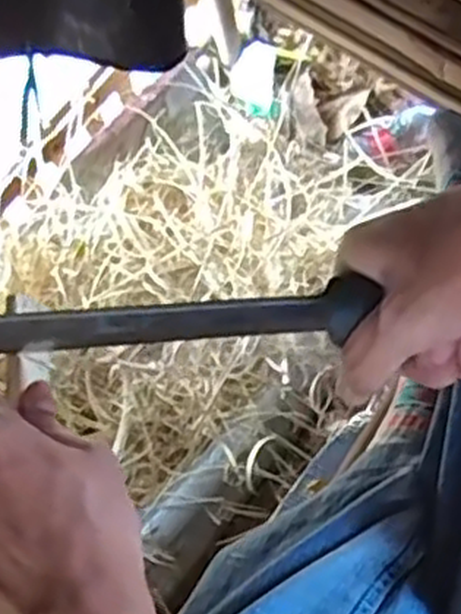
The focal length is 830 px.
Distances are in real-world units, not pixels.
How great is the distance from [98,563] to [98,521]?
0.075ft

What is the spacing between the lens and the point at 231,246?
108.4 centimetres

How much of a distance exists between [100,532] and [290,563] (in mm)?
109

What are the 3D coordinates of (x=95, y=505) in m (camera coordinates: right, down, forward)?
(-0.060, 0.089, 0.364)

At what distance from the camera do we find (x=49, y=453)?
1.238ft

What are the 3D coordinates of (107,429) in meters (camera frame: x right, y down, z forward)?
(-0.152, 0.155, 1.029)

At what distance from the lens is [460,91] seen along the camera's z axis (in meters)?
0.59

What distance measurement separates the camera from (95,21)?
70.8 cm

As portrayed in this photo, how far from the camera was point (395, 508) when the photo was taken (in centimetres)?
43.0

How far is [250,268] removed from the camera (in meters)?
1.06

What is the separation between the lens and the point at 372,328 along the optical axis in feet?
1.11

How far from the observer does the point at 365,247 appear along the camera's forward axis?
359mm

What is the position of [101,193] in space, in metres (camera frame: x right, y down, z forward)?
(-0.165, -0.141, 1.117)

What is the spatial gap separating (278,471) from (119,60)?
19.16 inches

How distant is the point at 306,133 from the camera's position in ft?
4.19
